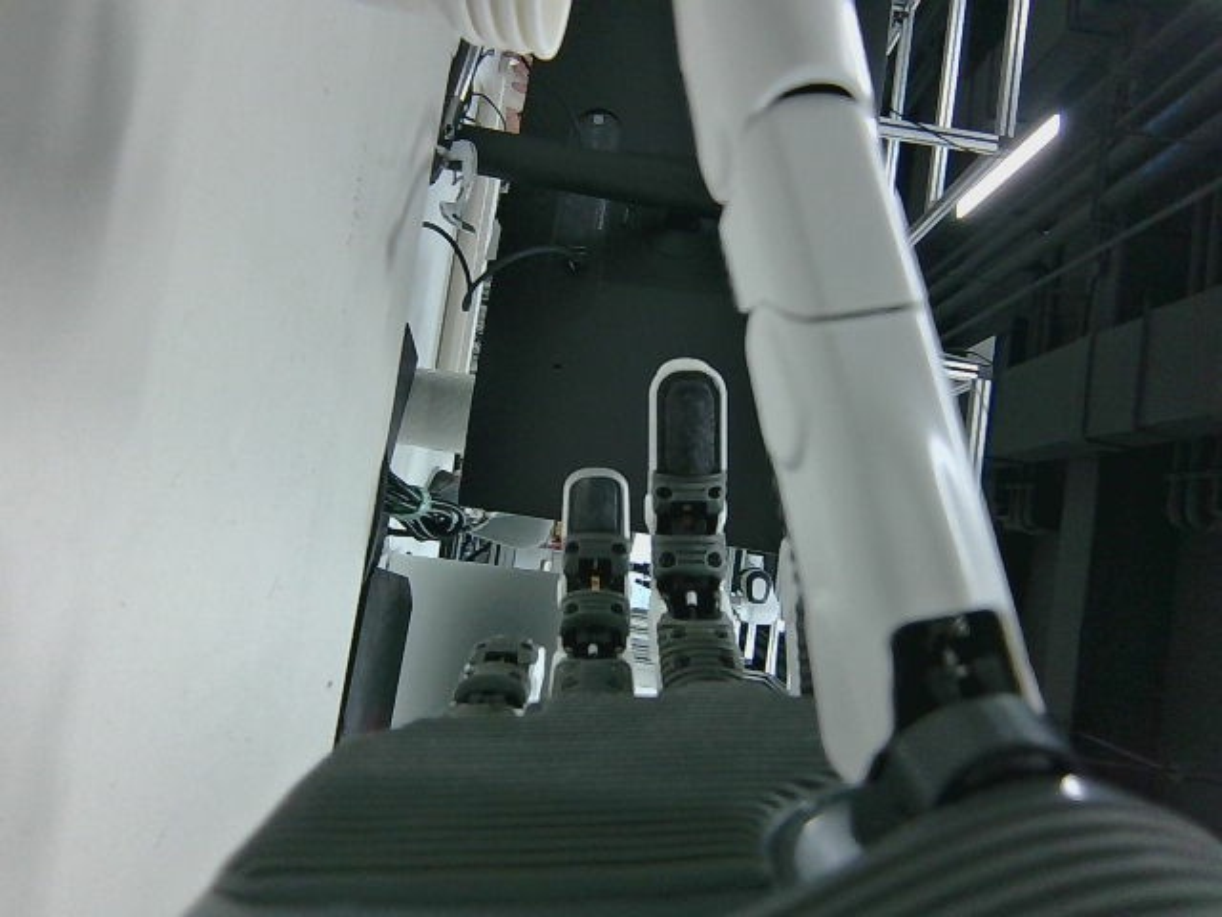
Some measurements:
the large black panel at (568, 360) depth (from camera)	765 millimetres
